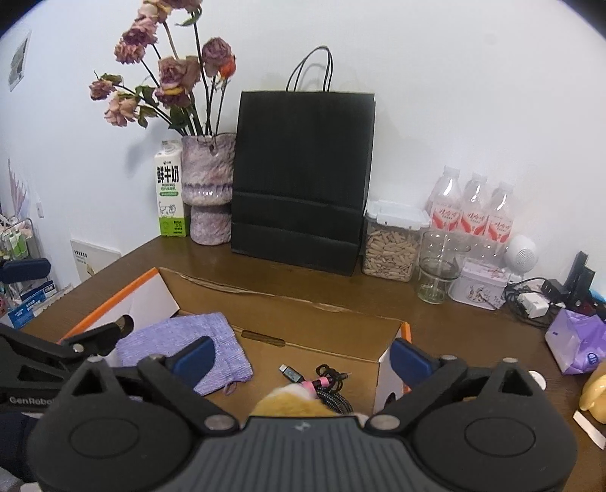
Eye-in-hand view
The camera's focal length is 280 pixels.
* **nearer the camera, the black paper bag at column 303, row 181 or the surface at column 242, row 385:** the surface at column 242, row 385
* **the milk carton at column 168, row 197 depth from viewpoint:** 59.8 centimetres
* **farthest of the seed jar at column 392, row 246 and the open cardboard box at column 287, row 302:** the seed jar
